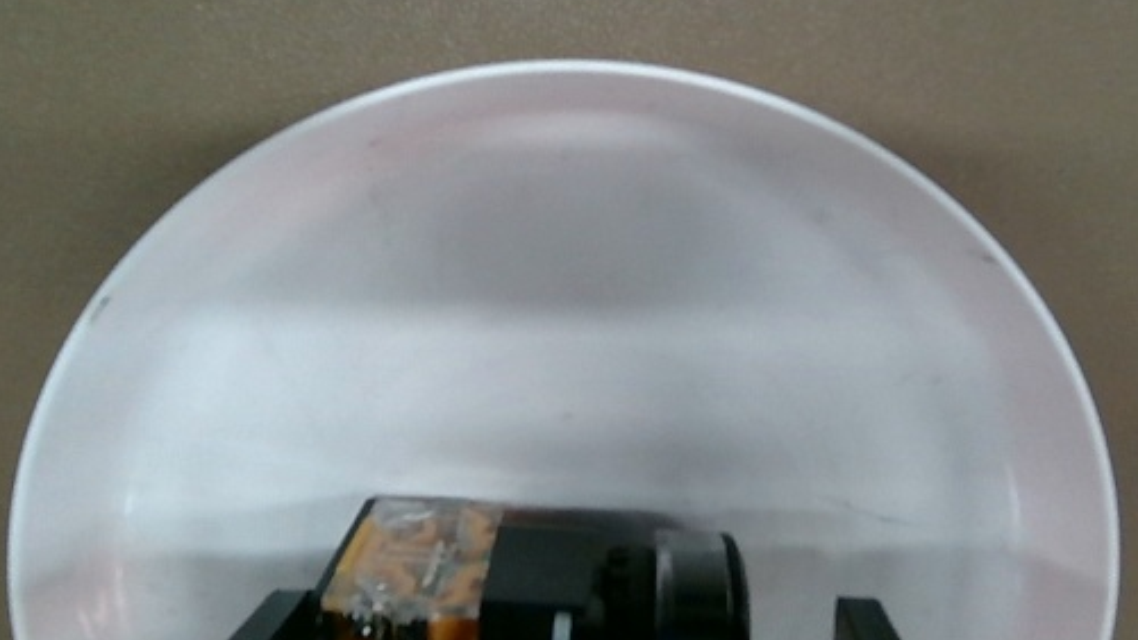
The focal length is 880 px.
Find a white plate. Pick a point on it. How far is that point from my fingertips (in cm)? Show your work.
Where the fingertips would meet: pixel (583, 618), depth ~ 16.4 cm
White plate: pixel (569, 282), depth ~ 15.1 cm
Forward = object depth - fingertip depth = 15.1 - 16.4 = -1.3 cm
Right of the fingertips ~ -0.2 cm
Down from the fingertips ~ -6.3 cm
Straight-line distance = sqrt(forward**2 + right**2 + down**2) = sqrt((-1.3)**2 + (-0.2)**2 + (-6.3)**2) = 6.4 cm
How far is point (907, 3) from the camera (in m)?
0.15
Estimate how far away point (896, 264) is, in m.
0.15
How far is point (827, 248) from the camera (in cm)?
14.9
